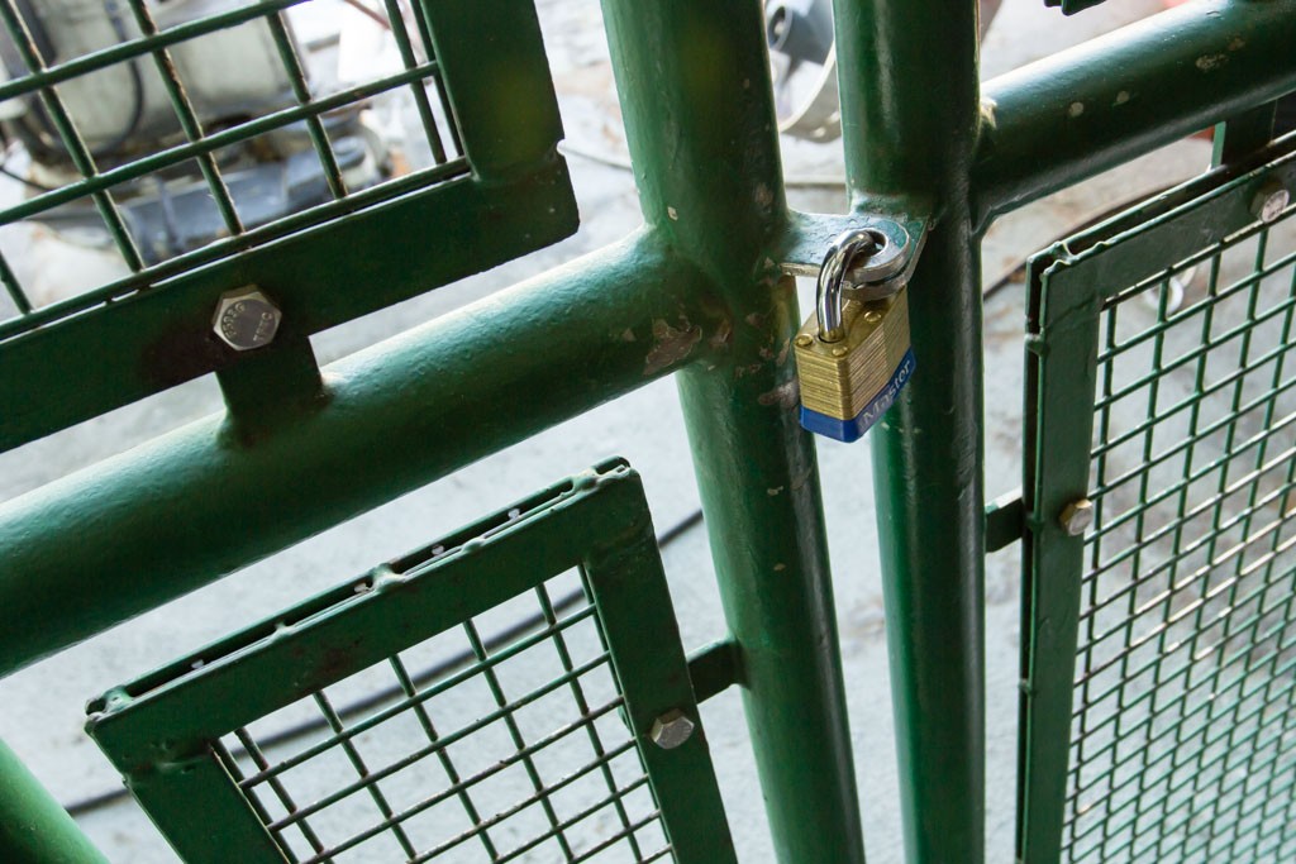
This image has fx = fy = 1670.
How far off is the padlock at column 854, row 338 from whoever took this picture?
498 millimeters
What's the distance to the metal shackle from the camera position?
493 millimeters
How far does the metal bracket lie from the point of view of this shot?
512 millimeters
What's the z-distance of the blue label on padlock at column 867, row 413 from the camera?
509 millimeters
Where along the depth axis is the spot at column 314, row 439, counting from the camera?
478 millimeters
